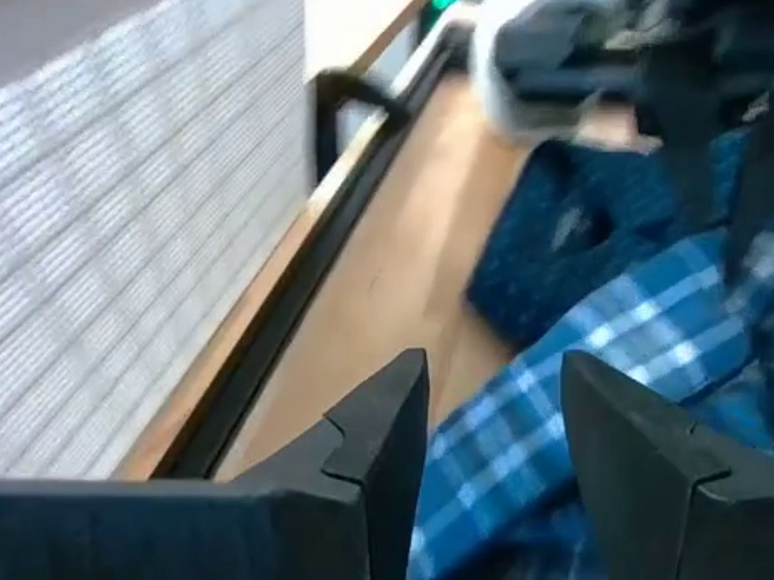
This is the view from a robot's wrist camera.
**Question:** fingertips to the plaid shirt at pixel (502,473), forward component along the tool axis only?
A. 3.0 cm
B. 5.9 cm
C. 11.6 cm
D. 1.5 cm
**Answer:** B.

**Question:** How far do I shift left or right to line up with the plaid shirt in cm?
**Answer:** Right by 0.7 cm.

